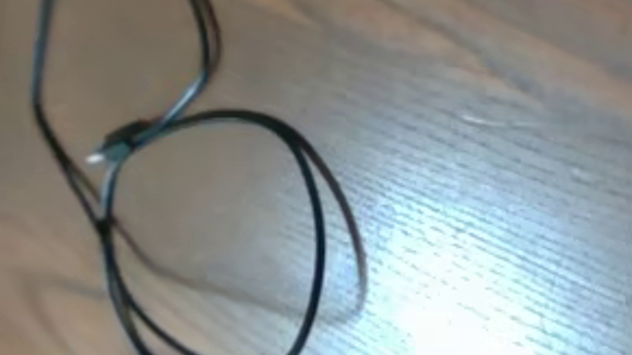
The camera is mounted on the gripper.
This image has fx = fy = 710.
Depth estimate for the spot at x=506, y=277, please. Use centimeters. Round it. 28 cm
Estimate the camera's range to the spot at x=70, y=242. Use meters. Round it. 0.42 m
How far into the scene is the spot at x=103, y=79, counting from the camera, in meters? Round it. 0.38 m
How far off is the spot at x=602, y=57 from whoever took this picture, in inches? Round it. 10 in
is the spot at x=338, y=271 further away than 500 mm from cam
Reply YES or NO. NO
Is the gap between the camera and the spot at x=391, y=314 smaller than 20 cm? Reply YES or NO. NO
